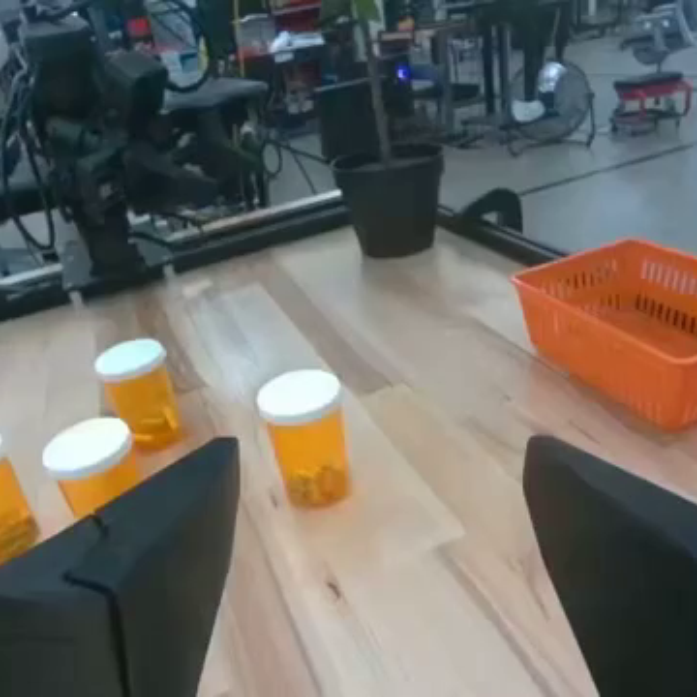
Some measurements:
width of the white cap @ column 297, row 397 (centimeters)? Round it. Write numbers in words.
five centimetres
What is the distance between the camera and the white cap @ column 297, row 397 (centimeters)? Round it. Write numbers in words.
thirty-three centimetres
distance from camera to the orange basket @ column 680, row 332 (centimeters)? Round it. Write numbers in words.
forty-four centimetres
